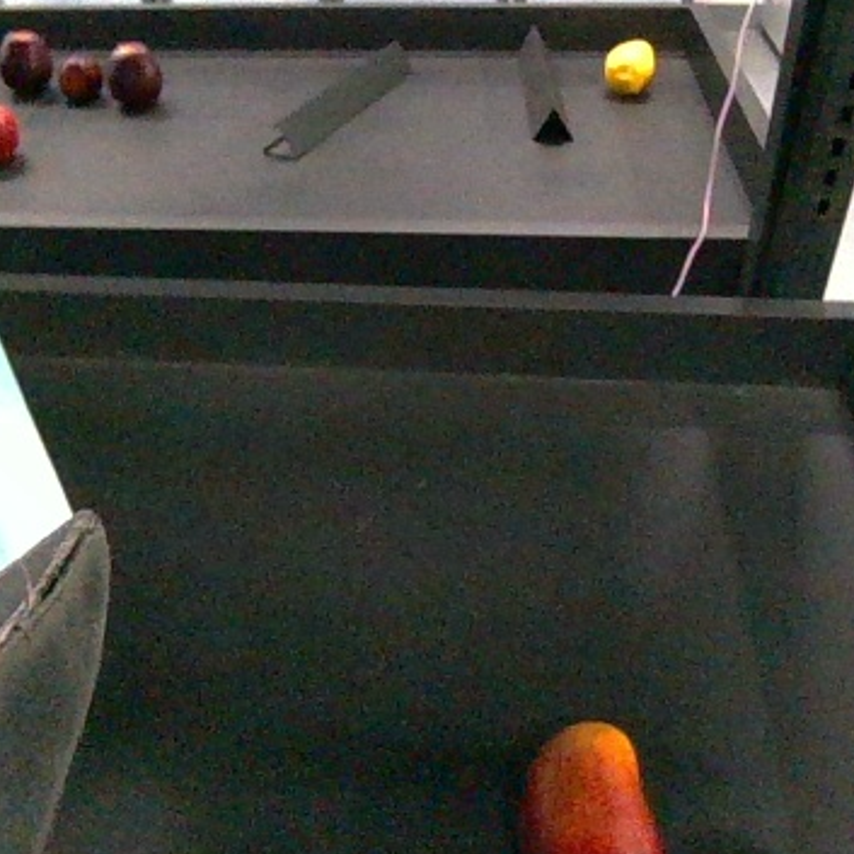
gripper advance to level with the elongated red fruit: 0.198 m.
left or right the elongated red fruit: Right.
